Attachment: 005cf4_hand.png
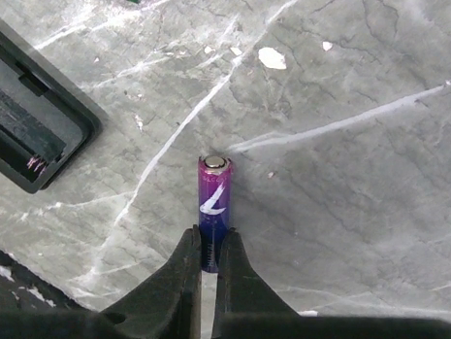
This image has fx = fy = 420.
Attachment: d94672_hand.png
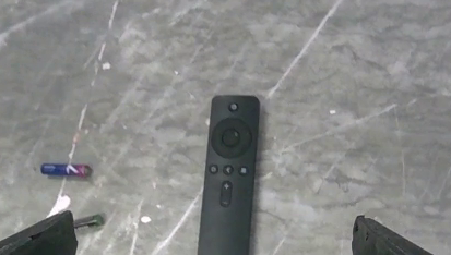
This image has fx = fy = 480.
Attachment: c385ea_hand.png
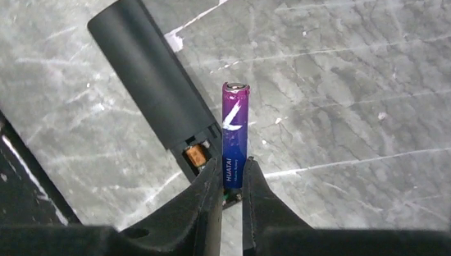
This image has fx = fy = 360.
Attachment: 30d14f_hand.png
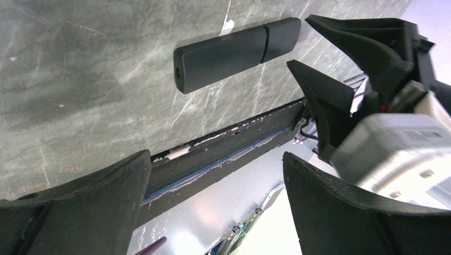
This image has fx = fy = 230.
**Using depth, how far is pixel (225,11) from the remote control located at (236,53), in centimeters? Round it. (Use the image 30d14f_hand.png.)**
roughly 4 cm

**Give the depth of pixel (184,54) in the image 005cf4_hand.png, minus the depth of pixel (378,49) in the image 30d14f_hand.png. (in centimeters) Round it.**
-3 cm

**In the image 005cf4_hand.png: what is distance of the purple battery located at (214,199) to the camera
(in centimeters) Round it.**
roughly 13 cm

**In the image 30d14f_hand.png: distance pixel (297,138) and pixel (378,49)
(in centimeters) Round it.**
roughly 43 cm

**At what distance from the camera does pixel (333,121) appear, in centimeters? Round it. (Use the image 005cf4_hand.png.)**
roughly 13 cm

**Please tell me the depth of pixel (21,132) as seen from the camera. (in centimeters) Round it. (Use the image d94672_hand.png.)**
roughly 43 cm

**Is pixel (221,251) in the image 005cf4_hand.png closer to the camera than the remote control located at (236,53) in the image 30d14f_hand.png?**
yes

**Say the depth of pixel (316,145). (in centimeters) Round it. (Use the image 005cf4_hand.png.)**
roughly 13 cm

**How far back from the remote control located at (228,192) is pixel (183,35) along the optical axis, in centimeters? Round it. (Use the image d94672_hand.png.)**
roughly 6 cm

